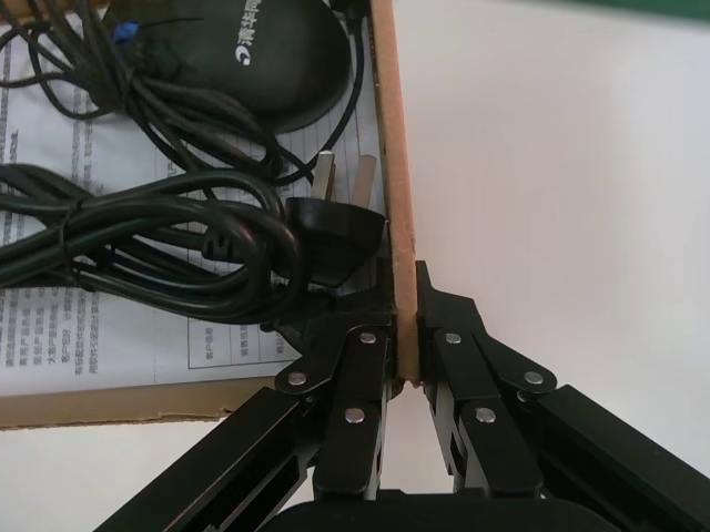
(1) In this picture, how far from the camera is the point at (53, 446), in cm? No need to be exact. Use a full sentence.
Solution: The z-distance from the camera to the point at (53, 446) is 37 cm.
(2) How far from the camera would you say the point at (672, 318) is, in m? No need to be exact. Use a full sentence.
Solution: The point at (672, 318) sits 0.26 m from the camera.
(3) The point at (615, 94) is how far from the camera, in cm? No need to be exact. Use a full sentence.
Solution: The distance between the lens and the point at (615, 94) is 28 cm.
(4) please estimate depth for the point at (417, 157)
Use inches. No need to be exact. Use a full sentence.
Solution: Looking through the camera, the point at (417, 157) is about 12 in away.
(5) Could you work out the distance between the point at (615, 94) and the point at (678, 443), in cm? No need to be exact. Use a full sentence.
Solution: The vector from the point at (615, 94) to the point at (678, 443) has a length of 20 cm.
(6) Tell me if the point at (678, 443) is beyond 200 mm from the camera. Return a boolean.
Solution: true
